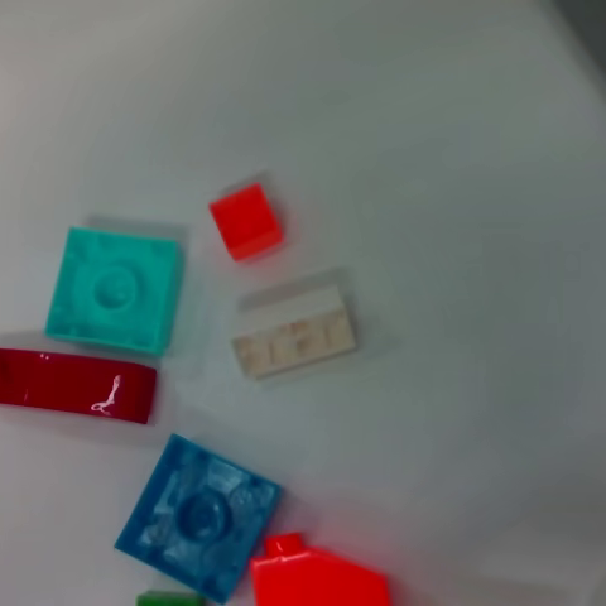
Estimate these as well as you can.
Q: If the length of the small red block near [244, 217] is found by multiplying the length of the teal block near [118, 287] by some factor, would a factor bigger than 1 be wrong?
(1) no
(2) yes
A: 2
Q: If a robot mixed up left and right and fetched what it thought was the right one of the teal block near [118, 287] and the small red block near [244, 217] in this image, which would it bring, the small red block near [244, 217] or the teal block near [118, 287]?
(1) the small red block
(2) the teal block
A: 2
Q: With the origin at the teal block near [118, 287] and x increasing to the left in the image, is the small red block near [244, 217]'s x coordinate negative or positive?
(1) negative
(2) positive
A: 1
